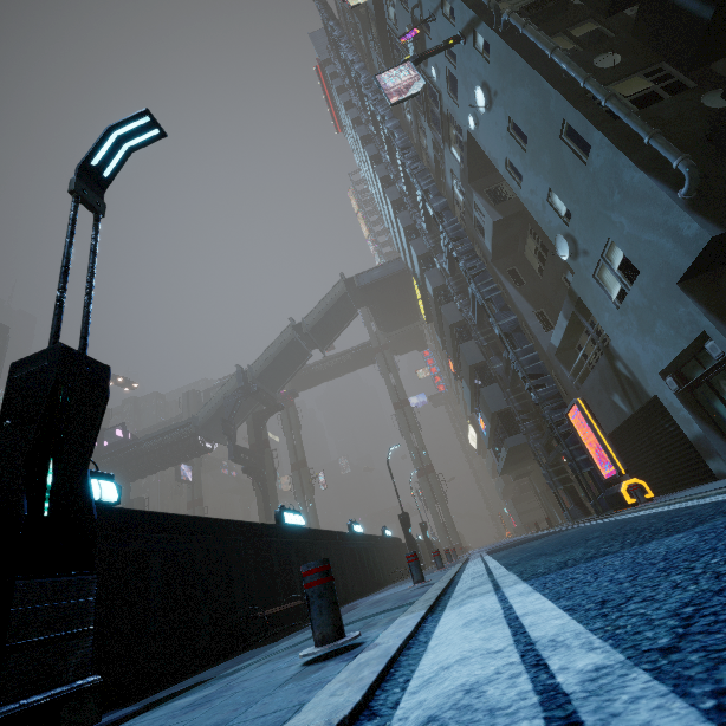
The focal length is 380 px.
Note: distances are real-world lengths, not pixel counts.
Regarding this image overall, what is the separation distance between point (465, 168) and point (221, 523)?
1927 centimetres

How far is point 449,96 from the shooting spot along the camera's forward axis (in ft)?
57.2

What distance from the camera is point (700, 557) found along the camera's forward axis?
1890mm

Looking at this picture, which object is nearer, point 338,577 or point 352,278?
point 338,577

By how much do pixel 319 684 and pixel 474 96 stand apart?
18.0 m

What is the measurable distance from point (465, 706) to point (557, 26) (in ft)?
52.0

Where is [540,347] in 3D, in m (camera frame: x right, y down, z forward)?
(8.59, -0.77, 18.14)

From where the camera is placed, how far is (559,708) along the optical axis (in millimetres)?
856

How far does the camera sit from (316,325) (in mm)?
39146

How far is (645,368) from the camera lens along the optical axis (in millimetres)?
10788

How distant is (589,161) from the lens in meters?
9.78

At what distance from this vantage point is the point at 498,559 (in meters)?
7.63

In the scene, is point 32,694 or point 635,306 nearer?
point 32,694

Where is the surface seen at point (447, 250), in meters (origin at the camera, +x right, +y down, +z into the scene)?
(4.74, -6.32, 21.09)

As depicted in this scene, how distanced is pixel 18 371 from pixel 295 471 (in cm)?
4859

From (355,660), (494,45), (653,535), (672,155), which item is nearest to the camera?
(355,660)

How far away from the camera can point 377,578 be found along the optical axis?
46.5 ft

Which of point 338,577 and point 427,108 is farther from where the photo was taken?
point 427,108

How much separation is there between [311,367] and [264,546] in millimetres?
50613

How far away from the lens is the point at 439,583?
6.01 m

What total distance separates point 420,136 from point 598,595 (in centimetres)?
2902

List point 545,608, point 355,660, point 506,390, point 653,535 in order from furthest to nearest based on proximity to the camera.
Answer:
point 506,390
point 653,535
point 355,660
point 545,608

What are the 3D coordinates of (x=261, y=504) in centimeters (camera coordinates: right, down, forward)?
(-1005, 1406, 3783)
